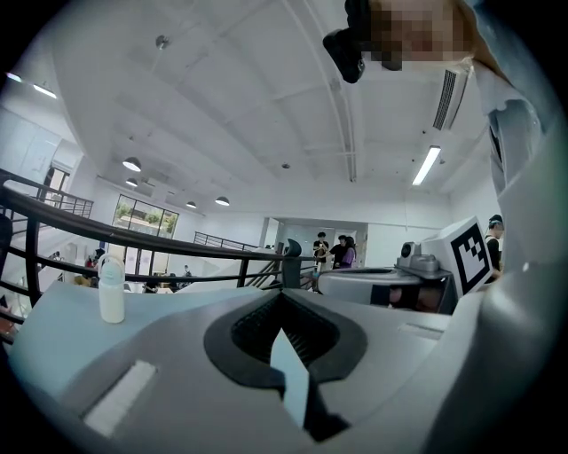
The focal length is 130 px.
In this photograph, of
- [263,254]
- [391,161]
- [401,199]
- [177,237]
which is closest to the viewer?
[263,254]

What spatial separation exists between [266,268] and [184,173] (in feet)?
15.583

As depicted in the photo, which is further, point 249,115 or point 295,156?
point 295,156

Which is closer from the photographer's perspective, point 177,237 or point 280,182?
point 280,182

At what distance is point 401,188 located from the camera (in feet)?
9.540

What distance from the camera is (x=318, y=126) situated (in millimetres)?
2361

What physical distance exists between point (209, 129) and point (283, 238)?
4.488 metres

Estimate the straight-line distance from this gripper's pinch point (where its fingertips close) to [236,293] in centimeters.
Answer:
86.1

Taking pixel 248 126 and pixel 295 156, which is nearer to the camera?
pixel 248 126

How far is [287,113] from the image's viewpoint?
88.12 inches

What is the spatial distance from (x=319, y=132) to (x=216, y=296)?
128.32 inches

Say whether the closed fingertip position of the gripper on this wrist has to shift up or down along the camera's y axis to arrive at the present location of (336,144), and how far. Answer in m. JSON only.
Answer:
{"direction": "up", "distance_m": 1.895}

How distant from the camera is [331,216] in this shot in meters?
3.776

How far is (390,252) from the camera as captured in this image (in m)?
2.838

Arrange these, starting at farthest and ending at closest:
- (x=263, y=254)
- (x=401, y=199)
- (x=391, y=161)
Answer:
(x=401, y=199) > (x=391, y=161) > (x=263, y=254)

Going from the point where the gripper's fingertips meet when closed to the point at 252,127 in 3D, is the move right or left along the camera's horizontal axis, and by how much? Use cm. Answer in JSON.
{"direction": "left", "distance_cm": 66.2}

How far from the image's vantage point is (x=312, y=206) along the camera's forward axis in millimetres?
4110

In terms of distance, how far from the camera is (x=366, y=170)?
3187mm

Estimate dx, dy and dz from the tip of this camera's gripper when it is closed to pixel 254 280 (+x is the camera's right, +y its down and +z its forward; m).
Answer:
(-0.682, 1.400, 3.183)

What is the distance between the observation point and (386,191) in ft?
10.212

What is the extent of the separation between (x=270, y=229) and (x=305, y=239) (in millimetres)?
1468

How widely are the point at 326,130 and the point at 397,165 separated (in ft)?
6.484

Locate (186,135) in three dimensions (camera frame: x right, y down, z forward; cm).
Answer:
(-267.2, -256.6, 296.1)

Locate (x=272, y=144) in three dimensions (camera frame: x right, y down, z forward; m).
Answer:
(-0.194, -2.114, 3.208)

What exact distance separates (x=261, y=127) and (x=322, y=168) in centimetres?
209.2

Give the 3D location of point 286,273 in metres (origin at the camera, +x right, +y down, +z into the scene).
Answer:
(0.049, 0.407, 1.076)

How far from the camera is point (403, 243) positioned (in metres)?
2.701
